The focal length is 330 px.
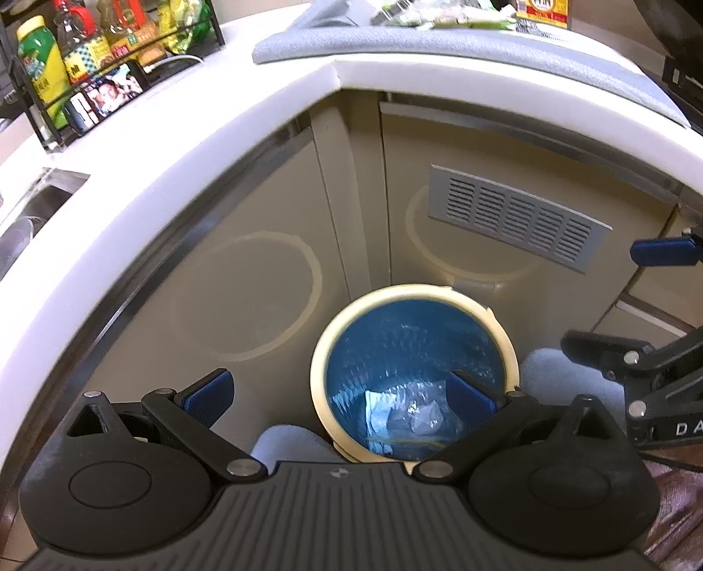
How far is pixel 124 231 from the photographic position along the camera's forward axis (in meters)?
0.186

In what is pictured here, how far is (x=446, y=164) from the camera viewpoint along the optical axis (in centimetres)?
35.4

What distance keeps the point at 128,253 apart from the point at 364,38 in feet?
1.017

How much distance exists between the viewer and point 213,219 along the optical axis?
27.1cm

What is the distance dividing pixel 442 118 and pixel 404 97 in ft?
0.154

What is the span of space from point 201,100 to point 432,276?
43.0 cm

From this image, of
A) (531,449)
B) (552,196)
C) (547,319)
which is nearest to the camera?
(531,449)

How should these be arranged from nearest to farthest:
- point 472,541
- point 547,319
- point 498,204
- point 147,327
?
point 472,541 < point 147,327 < point 498,204 < point 547,319

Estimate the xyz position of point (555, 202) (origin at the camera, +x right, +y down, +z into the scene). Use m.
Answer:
(0.235, -0.103, 0.303)

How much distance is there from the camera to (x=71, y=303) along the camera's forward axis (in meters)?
0.162

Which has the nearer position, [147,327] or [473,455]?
[473,455]

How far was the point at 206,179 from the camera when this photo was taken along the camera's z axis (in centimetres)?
23.6

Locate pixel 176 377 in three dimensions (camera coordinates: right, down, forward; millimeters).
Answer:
(-165, 82, 286)

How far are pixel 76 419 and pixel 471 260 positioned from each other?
0.476m

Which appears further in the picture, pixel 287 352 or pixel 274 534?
pixel 287 352

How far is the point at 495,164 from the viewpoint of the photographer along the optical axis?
0.316 metres

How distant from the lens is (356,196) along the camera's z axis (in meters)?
0.480

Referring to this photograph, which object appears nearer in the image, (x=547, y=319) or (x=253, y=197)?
(x=253, y=197)

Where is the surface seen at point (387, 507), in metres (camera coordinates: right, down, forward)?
(0.008, 0.038, 0.049)

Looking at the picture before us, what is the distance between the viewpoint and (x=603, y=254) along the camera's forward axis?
11.98 inches

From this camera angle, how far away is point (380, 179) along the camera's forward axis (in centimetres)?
43.0

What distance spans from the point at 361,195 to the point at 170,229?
307 millimetres

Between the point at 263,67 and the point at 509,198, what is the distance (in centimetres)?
33.2
